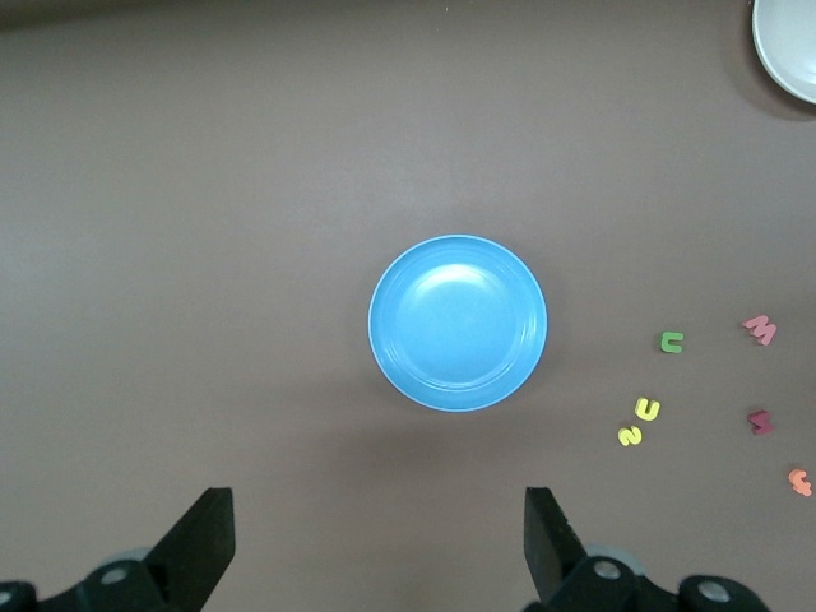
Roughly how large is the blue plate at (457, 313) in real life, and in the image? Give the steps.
True span ≈ 19.6 cm
Edges: (369, 323), (546, 323)
Span in pixels = 546 - 369 = 177 px
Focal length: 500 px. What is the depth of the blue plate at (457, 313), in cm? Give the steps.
Distance from the camera = focal length × true span / span in pixels = 500 × 19.6 / 177 = 55.4 cm
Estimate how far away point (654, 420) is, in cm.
57.6
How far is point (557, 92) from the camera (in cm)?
54.9
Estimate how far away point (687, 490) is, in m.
0.582
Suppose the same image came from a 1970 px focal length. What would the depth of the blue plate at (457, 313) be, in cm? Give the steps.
Distance from the camera = focal length × true span / span in pixels = 1970 × 19.6 / 177 = 218.1 cm
